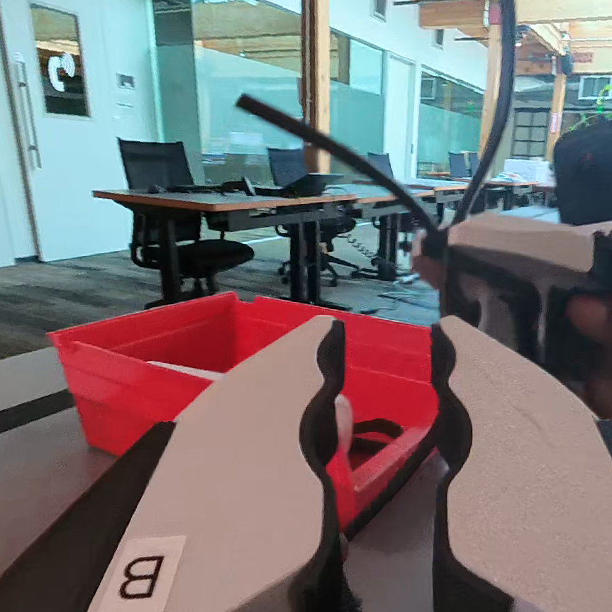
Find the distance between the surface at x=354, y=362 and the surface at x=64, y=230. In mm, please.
Approx. 5343 mm

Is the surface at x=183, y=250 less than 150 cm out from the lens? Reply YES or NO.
NO

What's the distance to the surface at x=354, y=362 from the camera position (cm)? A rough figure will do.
Approx. 57 cm

